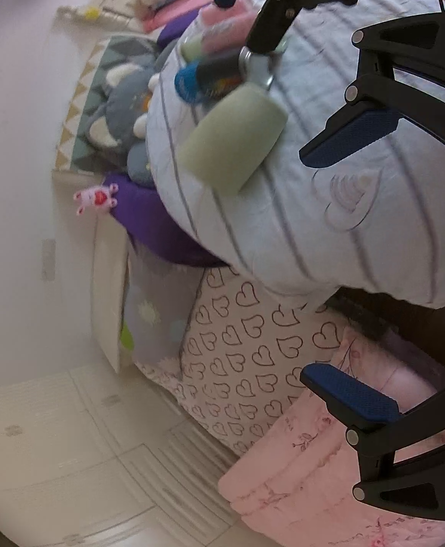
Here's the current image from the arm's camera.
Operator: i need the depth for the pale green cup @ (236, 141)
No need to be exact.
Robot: roughly 19 centimeters
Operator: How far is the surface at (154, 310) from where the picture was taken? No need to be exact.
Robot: roughly 96 centimeters
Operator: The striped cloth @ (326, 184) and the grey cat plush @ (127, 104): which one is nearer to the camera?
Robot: the striped cloth
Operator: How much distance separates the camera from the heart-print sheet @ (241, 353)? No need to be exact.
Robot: roughly 85 centimeters
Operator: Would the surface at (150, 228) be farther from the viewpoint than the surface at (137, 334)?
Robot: no
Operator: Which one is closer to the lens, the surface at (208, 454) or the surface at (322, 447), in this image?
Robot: the surface at (322, 447)
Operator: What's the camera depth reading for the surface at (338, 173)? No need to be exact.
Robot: roughly 18 centimeters
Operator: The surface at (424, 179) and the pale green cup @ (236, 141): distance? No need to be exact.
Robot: roughly 17 centimeters
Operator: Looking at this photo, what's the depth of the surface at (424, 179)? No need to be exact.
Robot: roughly 13 centimeters
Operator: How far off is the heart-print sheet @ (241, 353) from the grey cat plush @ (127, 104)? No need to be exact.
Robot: roughly 103 centimeters
